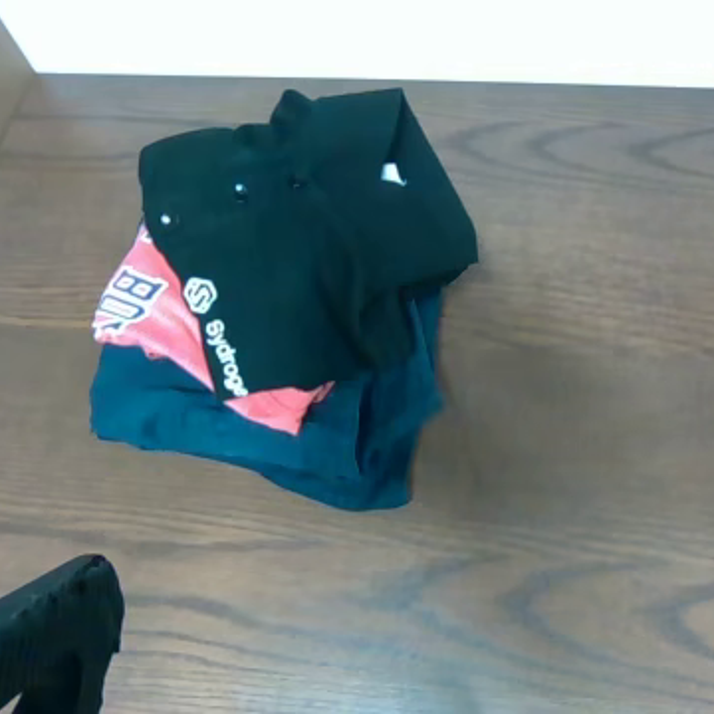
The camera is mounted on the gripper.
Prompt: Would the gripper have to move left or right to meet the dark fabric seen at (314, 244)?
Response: left

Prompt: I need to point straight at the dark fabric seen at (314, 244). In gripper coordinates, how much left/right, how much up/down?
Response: left 76 mm; down 50 mm

